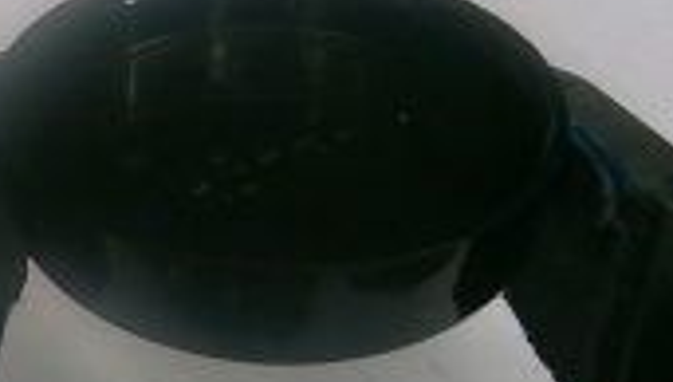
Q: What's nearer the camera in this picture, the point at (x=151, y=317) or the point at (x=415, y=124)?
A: The point at (x=151, y=317)
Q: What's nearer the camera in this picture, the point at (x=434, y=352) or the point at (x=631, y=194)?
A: The point at (x=631, y=194)
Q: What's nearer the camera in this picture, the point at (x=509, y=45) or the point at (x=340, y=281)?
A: The point at (x=340, y=281)
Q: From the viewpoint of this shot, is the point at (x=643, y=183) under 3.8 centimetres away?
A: Nope
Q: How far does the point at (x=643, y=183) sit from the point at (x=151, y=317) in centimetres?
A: Approximately 5 centimetres
